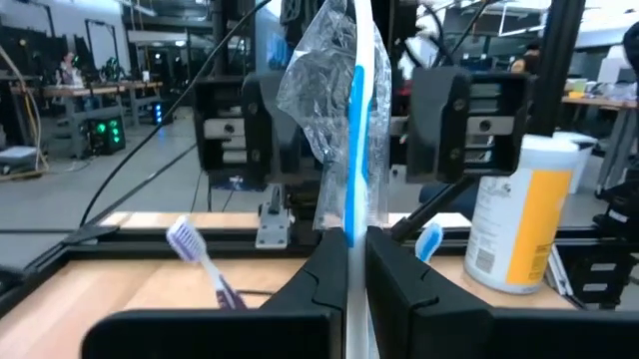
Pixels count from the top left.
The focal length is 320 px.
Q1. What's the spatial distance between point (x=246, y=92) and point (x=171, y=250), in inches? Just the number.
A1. 16.4

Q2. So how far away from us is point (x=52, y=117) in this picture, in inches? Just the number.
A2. 154.3

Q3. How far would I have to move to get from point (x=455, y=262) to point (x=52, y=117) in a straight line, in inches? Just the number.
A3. 196.1

